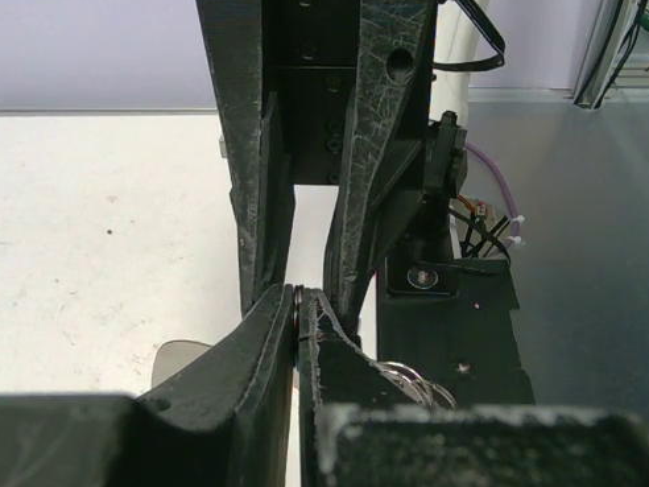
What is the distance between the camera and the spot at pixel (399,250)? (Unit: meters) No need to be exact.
0.60
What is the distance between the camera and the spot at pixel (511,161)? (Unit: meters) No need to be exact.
0.72
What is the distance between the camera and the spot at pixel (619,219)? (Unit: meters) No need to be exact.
0.64
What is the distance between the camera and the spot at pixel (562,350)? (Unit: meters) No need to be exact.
0.52
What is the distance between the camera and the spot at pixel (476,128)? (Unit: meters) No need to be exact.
0.77
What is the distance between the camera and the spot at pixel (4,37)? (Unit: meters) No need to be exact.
0.82
